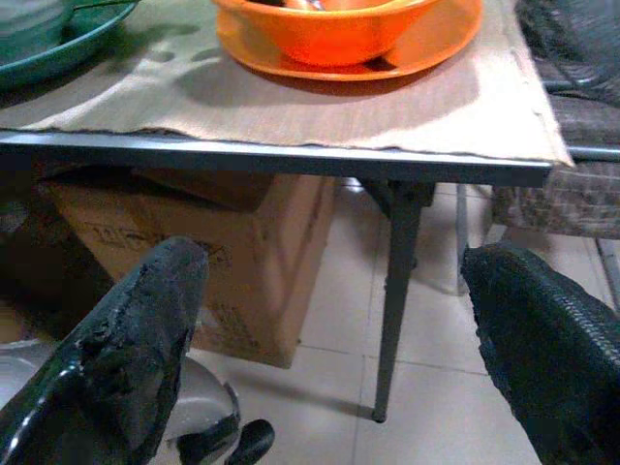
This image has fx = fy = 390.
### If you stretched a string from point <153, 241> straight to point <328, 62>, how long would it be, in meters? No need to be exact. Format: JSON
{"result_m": 0.44}

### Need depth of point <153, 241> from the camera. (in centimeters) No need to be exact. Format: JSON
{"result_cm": 61}

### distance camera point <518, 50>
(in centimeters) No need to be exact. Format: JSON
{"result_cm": 29}

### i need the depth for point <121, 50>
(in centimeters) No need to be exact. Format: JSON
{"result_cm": 34}

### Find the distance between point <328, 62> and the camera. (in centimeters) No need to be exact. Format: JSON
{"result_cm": 27}

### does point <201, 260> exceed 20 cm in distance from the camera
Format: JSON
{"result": false}

